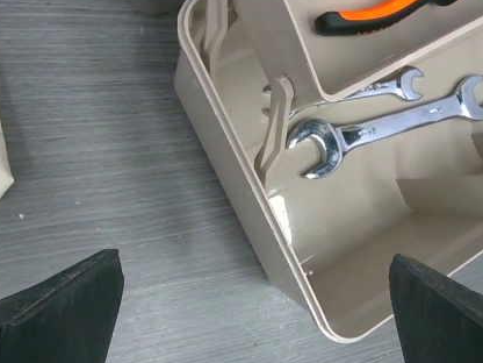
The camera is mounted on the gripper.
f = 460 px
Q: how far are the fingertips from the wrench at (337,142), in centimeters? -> 24.3 cm.
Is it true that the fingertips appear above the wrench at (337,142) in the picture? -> No.
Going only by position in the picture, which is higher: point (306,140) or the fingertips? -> Point (306,140).
